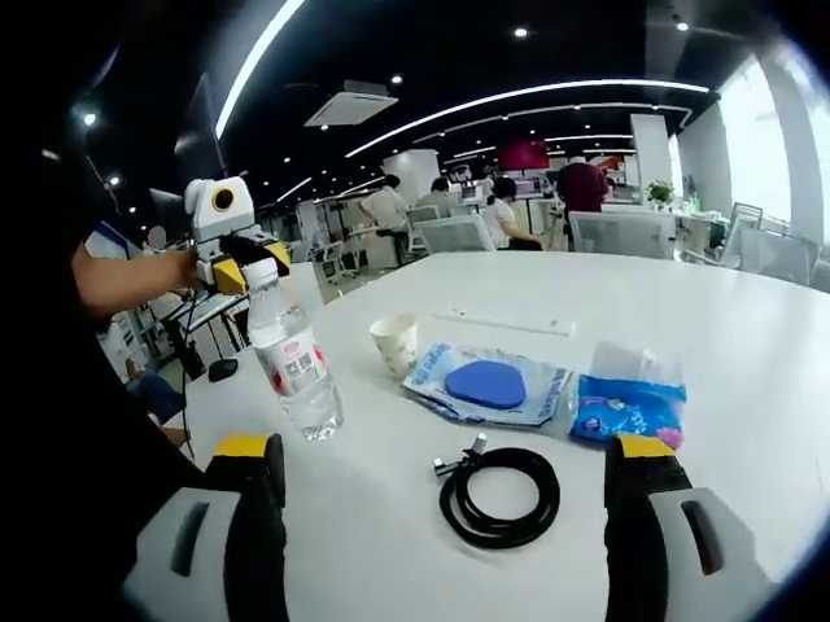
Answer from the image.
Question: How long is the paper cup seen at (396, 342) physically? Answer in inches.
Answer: 3.8 inches

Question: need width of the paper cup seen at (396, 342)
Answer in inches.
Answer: 2.3 inches

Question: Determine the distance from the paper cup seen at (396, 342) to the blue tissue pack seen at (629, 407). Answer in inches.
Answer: 12.6 inches

